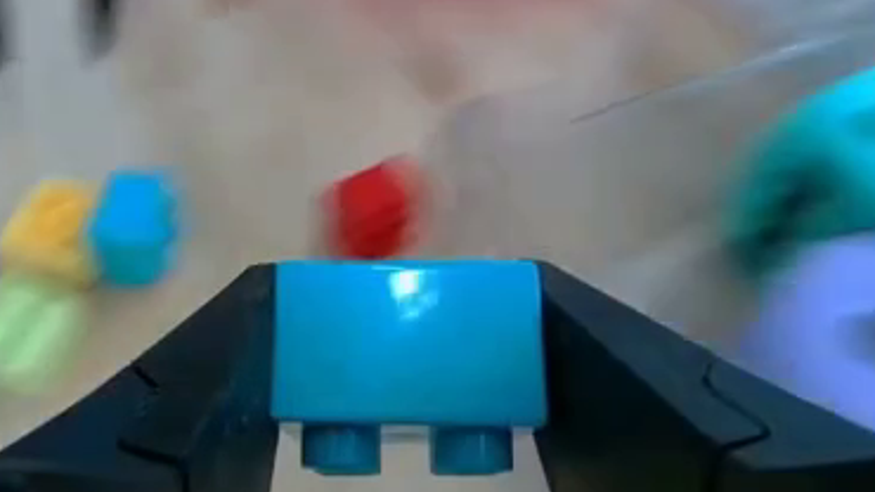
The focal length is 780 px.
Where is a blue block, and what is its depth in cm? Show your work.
Location: (131, 235)
Edge pixels: (131, 171), (131, 285)
Size in the image = 285 - 171 = 114 px
Physical size ~ 4.2 cm
Depth = focal length * physical size / size in the image = 780 * 4.2 / 114 = 28.7 cm
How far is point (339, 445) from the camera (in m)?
0.090
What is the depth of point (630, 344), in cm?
7.8
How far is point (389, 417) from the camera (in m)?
0.088
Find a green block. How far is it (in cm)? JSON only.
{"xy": [15, 337], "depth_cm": 25.6}
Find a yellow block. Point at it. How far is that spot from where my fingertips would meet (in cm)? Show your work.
Where the fingertips would meet: at (413, 310), depth ~ 10.9 cm
Yellow block: at (41, 247), depth ~ 27.9 cm
Ahead = object depth - fingertip depth = 27.9 - 10.9 = 17.0 cm
Right of the fingertips ~ -11.8 cm
Down from the fingertips ~ 0.6 cm
Distance = sqrt(ahead**2 + right**2 + down**2) = sqrt(17.0**2 + (-11.8)**2 + 0.6**2) = 20.7 cm
